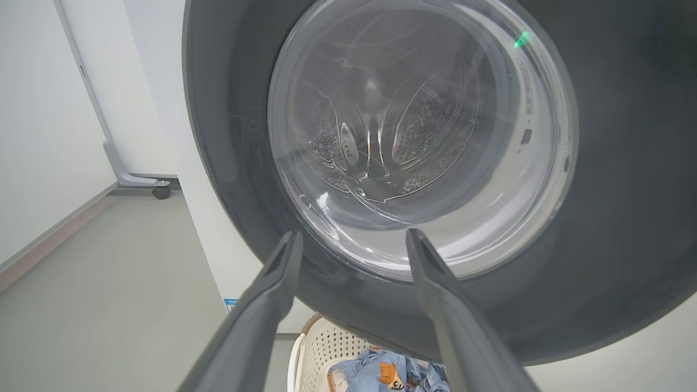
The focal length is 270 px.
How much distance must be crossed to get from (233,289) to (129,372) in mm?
281

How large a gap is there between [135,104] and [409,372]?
111.4cm

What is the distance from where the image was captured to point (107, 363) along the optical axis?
0.517m

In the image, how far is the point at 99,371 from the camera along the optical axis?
50.5 cm

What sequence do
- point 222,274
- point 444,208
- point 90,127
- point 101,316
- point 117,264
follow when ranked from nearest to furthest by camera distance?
point 444,208
point 222,274
point 101,316
point 117,264
point 90,127

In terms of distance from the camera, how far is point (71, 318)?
0.594 meters

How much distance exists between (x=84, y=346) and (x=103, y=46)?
2.748 feet

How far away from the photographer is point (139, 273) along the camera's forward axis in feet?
2.364

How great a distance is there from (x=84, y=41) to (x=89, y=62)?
61mm

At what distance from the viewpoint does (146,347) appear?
0.553 metres

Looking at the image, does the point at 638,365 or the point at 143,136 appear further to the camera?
the point at 143,136

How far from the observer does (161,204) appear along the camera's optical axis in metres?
1.007

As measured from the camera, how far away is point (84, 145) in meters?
0.855

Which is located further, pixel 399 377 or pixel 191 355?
pixel 191 355

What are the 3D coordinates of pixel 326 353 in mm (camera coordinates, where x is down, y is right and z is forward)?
(274, -42, 508)

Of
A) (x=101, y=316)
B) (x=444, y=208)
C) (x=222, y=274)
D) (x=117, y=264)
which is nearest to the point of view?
(x=444, y=208)

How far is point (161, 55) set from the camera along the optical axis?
28.1 cm

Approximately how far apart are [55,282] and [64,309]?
4.92 inches

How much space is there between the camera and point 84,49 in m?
0.768

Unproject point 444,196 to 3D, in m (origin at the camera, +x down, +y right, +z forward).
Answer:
(-0.020, 0.143, 0.400)

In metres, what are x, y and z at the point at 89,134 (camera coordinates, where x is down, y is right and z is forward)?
(-0.256, -0.879, 0.869)

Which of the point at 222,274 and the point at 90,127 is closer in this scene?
the point at 222,274

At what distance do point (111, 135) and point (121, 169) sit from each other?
0.421 feet
